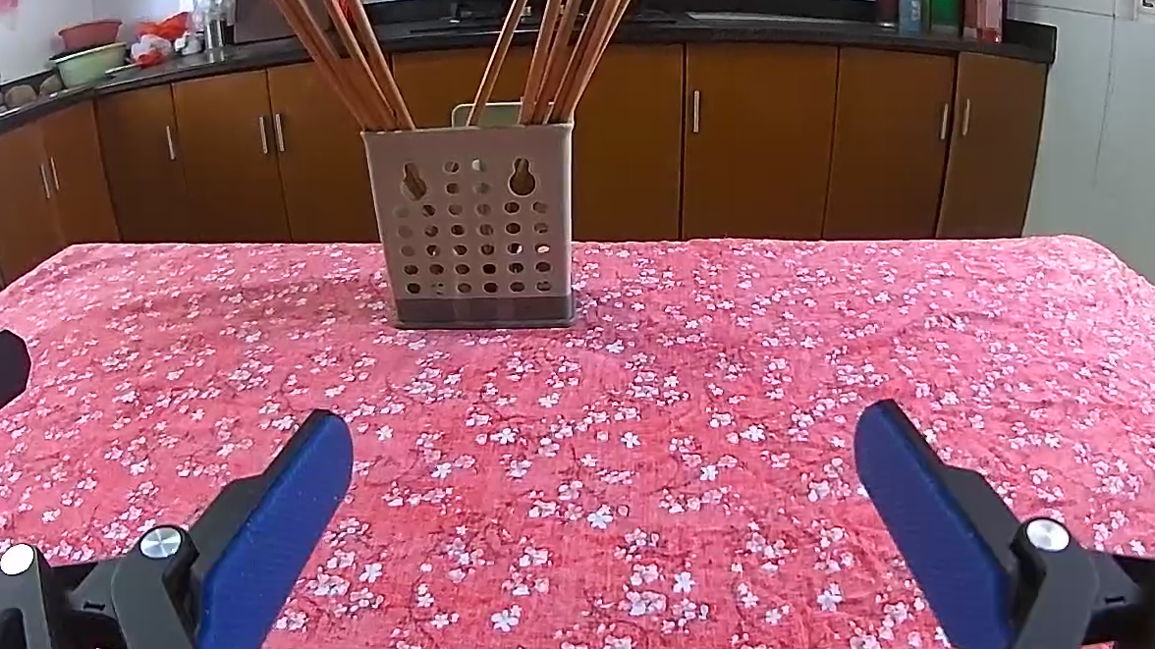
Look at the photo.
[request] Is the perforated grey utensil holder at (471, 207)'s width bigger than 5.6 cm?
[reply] yes
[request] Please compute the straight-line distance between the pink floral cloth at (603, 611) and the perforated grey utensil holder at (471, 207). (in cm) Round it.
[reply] around 25 cm
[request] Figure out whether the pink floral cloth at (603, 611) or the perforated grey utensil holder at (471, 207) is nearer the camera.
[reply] the pink floral cloth
